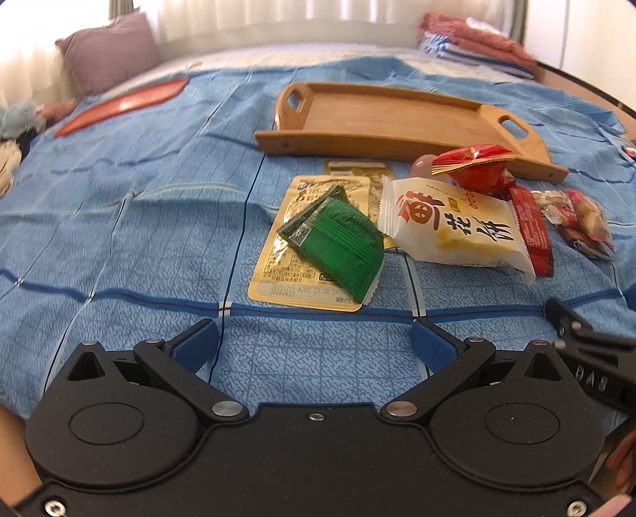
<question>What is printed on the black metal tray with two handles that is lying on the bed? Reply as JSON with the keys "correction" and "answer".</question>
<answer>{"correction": "The tray with two handles is light brown and looks wooden, not black metal.", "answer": "No printing can be seen on it."}</answer>
<question>Depth-wise, which is further back, the blue checked sheet near (119, 223) or the point at (509, 330)?</question>
<answer>the blue checked sheet near (119, 223)</answer>
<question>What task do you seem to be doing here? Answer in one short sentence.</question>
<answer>I seem to be about to pick up packaged snacks from the bed, perhaps to put them on the tray.</answer>
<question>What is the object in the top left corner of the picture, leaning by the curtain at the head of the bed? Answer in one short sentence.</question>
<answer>It is a mauve pillow or cushion.</answer>
